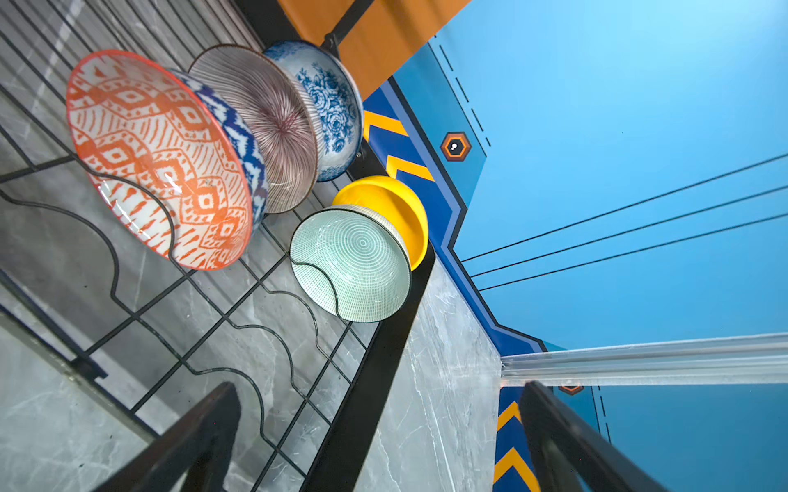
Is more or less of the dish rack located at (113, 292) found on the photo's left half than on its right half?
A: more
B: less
A
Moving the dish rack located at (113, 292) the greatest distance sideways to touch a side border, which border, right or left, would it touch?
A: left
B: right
B
